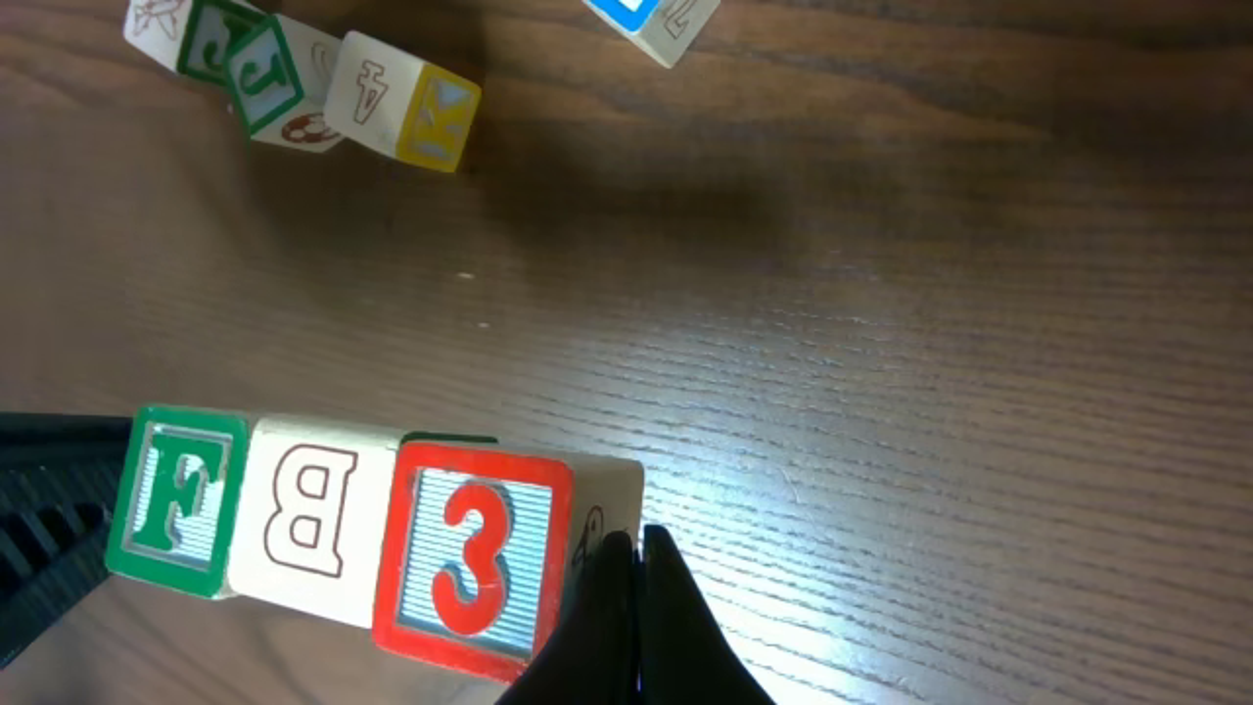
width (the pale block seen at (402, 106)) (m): 0.03
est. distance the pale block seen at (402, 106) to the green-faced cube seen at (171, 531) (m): 0.13
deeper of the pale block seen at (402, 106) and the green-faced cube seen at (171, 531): pale block
